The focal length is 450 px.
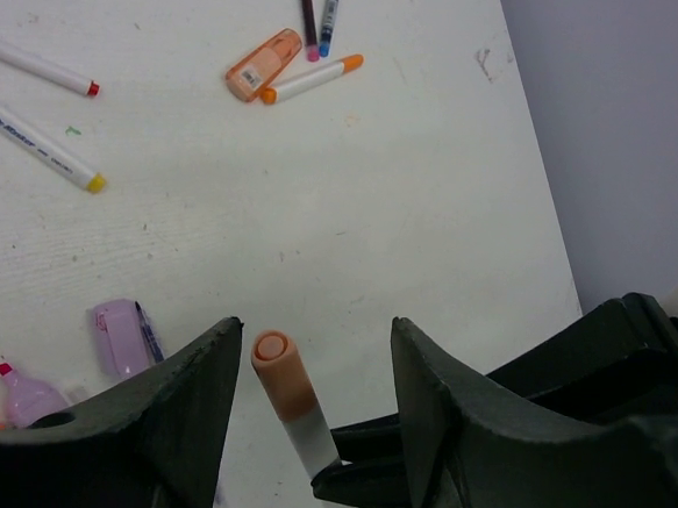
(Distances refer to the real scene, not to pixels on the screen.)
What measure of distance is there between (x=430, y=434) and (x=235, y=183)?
0.269m

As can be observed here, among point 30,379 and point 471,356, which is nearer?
point 30,379

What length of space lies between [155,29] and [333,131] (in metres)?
0.157

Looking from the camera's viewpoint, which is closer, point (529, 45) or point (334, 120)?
point (334, 120)

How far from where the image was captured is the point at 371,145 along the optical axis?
42.5 centimetres

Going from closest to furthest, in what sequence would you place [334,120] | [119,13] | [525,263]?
[119,13]
[334,120]
[525,263]

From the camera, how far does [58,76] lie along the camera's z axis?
0.264 metres

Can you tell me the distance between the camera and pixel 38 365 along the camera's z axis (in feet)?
0.796

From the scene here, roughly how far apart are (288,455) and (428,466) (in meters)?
0.254

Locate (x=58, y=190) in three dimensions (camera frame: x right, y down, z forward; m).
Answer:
(-0.161, -0.037, 0.261)

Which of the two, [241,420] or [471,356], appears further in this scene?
[471,356]

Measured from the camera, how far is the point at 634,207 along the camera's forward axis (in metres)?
0.609

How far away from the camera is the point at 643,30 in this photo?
0.558m

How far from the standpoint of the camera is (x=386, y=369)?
15.56 inches

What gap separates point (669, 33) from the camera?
541mm

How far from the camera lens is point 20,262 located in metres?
0.245

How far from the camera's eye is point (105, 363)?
26.2cm

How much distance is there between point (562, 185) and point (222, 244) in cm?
55.5

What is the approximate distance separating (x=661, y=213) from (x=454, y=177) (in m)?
0.315

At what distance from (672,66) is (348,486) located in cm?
64.4

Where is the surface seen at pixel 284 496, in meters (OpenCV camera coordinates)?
(-0.038, 0.171, 0.318)

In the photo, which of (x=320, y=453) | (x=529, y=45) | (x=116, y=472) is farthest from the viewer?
(x=529, y=45)

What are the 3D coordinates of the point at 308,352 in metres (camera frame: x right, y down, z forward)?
(-0.023, 0.076, 0.348)
